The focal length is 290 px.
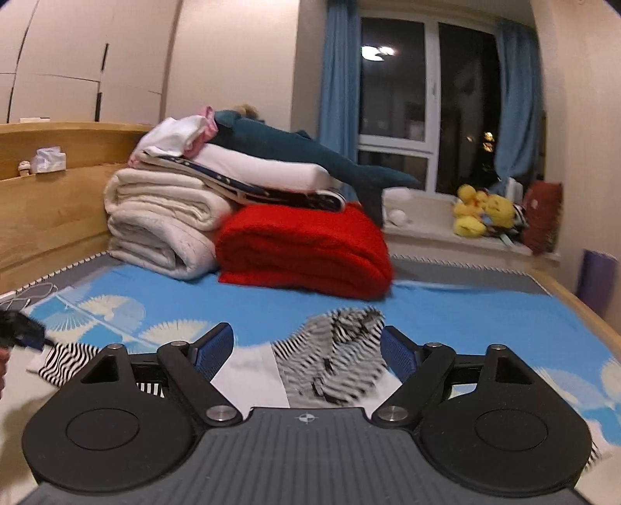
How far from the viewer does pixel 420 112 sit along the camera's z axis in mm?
1835

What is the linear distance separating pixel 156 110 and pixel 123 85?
0.30 meters

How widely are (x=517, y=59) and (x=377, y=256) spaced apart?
78.47 inches

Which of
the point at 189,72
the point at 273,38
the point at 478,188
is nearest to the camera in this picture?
the point at 273,38

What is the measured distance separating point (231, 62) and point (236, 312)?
1302 millimetres

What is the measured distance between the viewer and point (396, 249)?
131.9cm

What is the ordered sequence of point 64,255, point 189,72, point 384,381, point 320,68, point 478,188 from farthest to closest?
point 478,188 → point 320,68 → point 189,72 → point 64,255 → point 384,381

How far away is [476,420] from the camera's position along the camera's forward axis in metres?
0.05

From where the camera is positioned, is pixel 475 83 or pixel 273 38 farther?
pixel 475 83

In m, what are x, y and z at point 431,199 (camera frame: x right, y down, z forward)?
(0.889, -0.443, 1.930)

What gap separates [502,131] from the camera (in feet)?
4.96

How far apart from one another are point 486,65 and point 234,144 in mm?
2011

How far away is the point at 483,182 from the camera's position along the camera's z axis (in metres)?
1.79

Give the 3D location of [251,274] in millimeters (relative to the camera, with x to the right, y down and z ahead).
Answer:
(-184, 44, 945)

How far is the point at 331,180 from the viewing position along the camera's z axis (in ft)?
3.35

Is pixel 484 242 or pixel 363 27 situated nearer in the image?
pixel 484 242

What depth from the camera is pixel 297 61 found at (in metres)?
1.23

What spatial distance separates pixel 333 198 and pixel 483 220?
84.0cm

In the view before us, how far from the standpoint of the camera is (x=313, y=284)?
91.2 cm

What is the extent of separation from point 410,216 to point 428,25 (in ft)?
5.37

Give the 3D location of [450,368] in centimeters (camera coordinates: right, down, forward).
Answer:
(4.3, 3.2, 7.6)

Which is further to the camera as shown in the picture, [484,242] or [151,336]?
[484,242]

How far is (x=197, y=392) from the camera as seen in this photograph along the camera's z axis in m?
0.06
